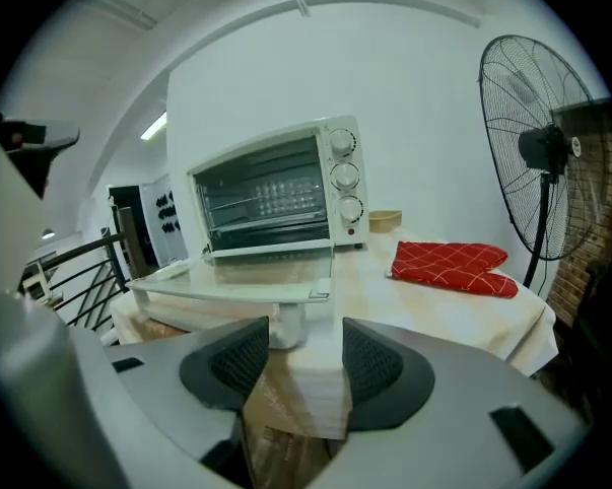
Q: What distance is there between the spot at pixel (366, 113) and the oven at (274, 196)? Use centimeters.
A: A string stretched from the spot at pixel (366, 113) to the oven at (274, 196) would measure 53 centimeters.
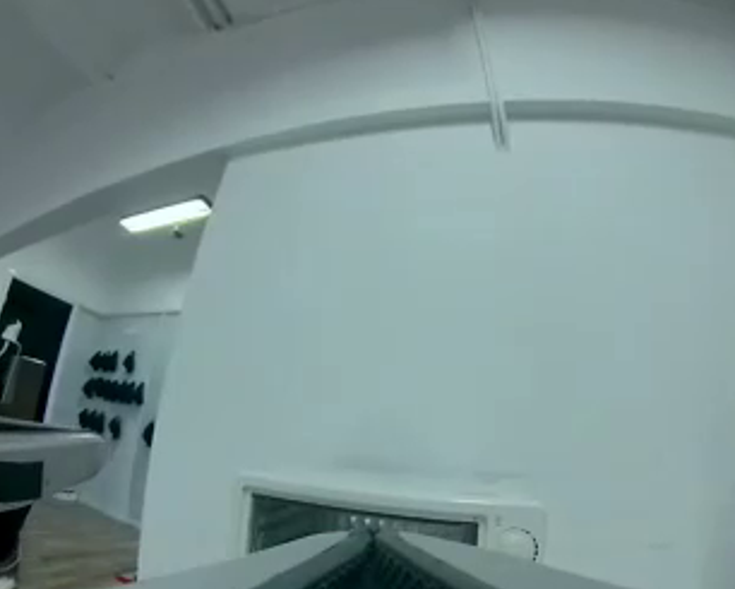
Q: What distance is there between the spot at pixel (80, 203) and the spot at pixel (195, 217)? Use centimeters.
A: A string stretched from the spot at pixel (80, 203) to the spot at pixel (195, 217) would measure 141 centimeters.
